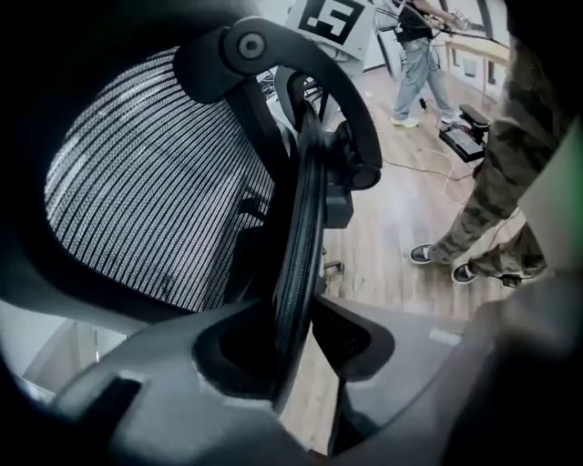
the spot at pixel [336, 257] minus the spot at pixel [377, 287] depth - 228 mm
3D distance between the spot at pixel [377, 287] and the spot at pixel [348, 261] - 250 mm
farther one between the spot at pixel [400, 233] and the spot at pixel [399, 158] - the spot at pixel [399, 158]
depth to the spot at pixel [384, 258] - 755 mm
distance from camera to the spot at pixel [383, 218] - 842 mm
estimated 3D distance, the spot at pixel [336, 257] to the spot at pixel [399, 158] - 974 mm
